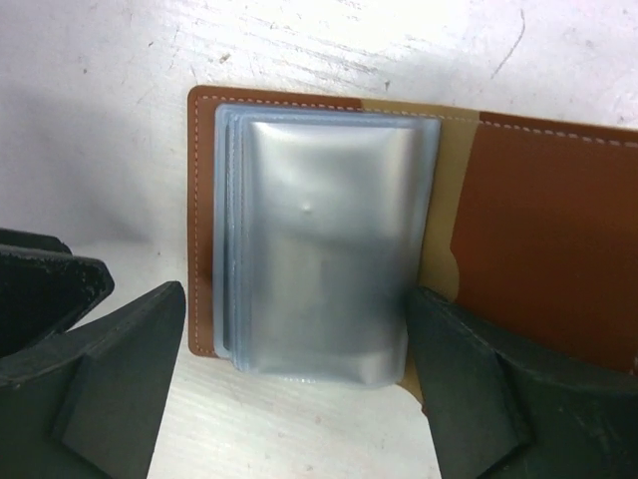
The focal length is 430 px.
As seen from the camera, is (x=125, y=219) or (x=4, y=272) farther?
(x=125, y=219)

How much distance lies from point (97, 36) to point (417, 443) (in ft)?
0.655

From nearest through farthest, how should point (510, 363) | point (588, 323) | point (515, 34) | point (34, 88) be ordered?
point (510, 363)
point (588, 323)
point (515, 34)
point (34, 88)

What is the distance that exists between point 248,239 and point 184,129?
0.047 metres

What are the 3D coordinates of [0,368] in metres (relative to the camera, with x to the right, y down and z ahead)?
(-0.055, 0.022, 0.072)

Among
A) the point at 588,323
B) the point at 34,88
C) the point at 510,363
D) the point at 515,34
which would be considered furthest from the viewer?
the point at 34,88

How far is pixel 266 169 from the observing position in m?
0.136

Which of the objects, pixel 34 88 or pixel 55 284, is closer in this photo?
pixel 55 284

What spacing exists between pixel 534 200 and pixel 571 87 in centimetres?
4.8

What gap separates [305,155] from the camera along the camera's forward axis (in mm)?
133

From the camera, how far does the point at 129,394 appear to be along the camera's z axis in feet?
0.327

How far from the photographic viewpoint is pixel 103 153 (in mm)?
159

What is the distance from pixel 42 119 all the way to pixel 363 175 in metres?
0.123

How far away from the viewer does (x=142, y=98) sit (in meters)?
0.151

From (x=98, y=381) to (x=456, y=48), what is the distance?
0.133 meters

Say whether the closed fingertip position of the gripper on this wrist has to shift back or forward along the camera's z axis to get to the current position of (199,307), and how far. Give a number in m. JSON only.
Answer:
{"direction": "forward", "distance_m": 0.022}

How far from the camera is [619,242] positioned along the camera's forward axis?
0.100m

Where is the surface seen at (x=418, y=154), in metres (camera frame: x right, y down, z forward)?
(0.030, -0.026, 0.131)

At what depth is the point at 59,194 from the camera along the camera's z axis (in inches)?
6.57

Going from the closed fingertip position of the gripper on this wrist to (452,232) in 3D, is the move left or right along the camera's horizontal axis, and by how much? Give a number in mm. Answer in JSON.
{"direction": "right", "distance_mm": 49}

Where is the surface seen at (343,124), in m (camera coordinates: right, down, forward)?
(0.007, -0.034, 0.130)

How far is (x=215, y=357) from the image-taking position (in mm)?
180

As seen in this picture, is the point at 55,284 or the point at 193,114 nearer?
the point at 55,284

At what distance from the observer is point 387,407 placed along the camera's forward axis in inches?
7.06

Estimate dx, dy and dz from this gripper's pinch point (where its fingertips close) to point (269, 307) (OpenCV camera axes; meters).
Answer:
(-0.009, 0.006, 0.003)

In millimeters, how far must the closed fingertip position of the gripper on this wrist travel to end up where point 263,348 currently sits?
26

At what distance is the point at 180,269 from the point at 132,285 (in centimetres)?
2.4
